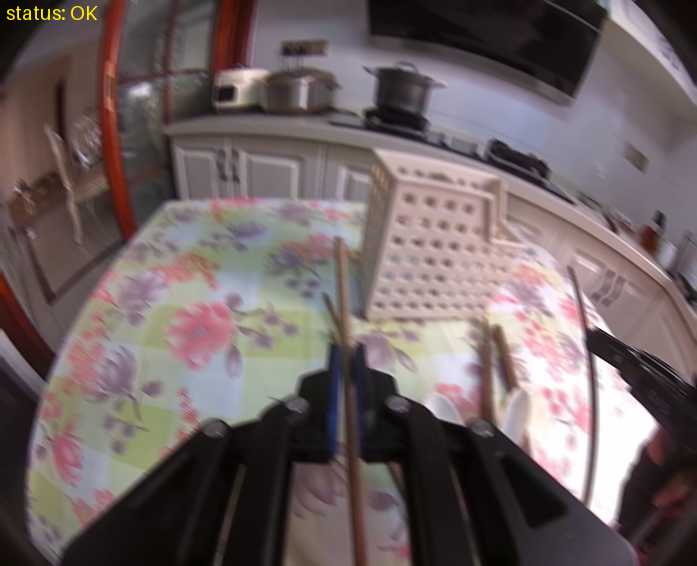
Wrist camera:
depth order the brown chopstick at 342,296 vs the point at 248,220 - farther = the point at 248,220
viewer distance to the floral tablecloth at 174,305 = 25 cm
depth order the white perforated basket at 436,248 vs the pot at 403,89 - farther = the pot
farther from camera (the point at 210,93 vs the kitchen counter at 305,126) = the point at 210,93
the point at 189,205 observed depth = 42 cm
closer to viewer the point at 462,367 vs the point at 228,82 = the point at 462,367
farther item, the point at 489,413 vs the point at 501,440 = the point at 489,413
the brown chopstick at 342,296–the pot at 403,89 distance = 88 cm
